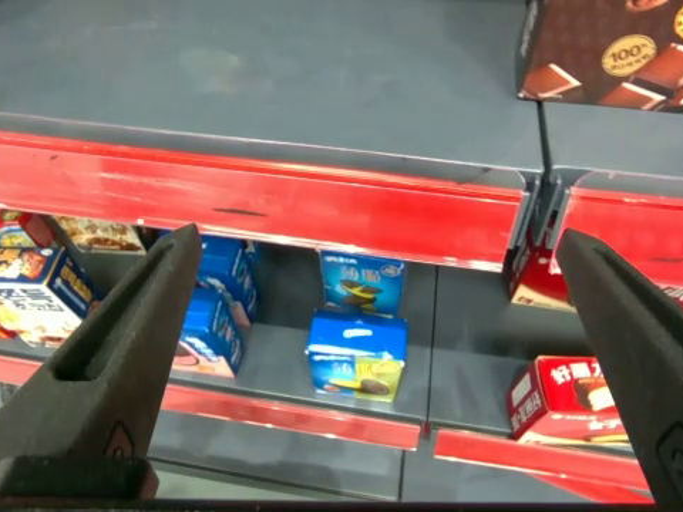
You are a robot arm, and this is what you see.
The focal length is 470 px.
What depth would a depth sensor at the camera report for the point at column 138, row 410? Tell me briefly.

Around 8.6 cm.

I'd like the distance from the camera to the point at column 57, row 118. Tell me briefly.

Looks like 23.1 cm.

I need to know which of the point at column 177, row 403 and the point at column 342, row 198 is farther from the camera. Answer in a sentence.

The point at column 177, row 403 is further.

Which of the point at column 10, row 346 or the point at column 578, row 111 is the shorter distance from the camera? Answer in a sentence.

I'd say the point at column 578, row 111.

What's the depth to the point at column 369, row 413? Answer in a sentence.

The depth is 57.0 cm.

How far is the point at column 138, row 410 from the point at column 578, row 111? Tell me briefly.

Roughly 22.9 cm.

